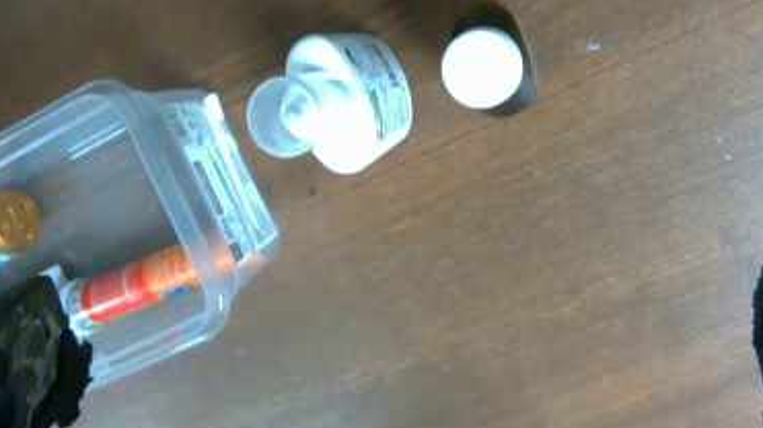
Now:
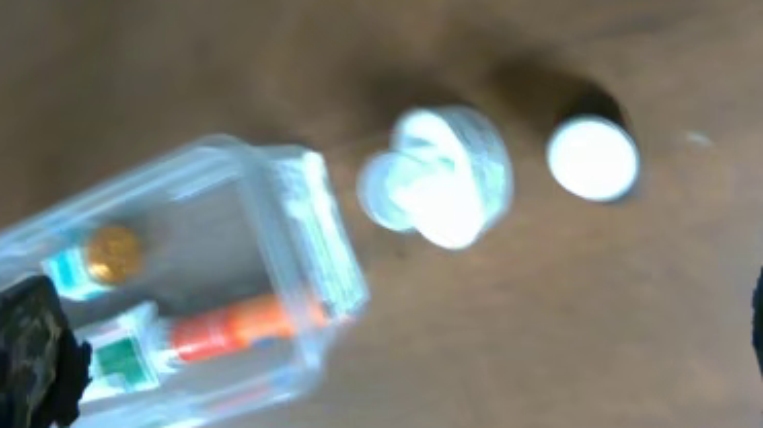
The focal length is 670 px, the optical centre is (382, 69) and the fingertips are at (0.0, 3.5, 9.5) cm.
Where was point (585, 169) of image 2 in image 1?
[477, 80]
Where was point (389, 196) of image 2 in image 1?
[282, 125]
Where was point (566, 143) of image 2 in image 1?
[458, 56]
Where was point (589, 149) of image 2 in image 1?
[481, 60]
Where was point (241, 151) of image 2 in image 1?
[131, 97]
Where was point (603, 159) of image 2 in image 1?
[495, 69]
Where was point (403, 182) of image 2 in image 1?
[295, 109]
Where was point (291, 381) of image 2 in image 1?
[200, 327]
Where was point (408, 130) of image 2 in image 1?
[297, 56]
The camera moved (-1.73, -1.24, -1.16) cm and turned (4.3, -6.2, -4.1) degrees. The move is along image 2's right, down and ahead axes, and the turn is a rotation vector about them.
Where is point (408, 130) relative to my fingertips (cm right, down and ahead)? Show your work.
In image 1: (297, 56)
Lens distortion: small
Without the rotation = (297, 56) rotated by (-4.3, 6.2, 4.1) degrees = (369, 103)
Parallax in x = 369 − 408 = -39 px
Pixels from centre = 369 − 382 = -13 px
Depth = (focal length × move right − pixels from centre × move ahead) / parallax = (670 × (-1.73) − (-13) × (-1.16)) / (-39) = (-1159.1 − 15.08) / (-39) = -1174.18 / (-39) = 30.1 cm
Right of the camera = (x − centre x) × depth / focal length = (408 − 382) × 30.1 / 670 = 1.2 cm
Down from the camera = (y − centre y) × depth / focal length = (130 − 69) × 30.1 / 670 = 2.7 cm
From the fingertips = (right, down, depth) − fingertips = (1.2, 2.7, 30.1) − (0.0, 3.5, 9.5) = (1.2, -0.8, 20.6) cm
Between the fingers? no
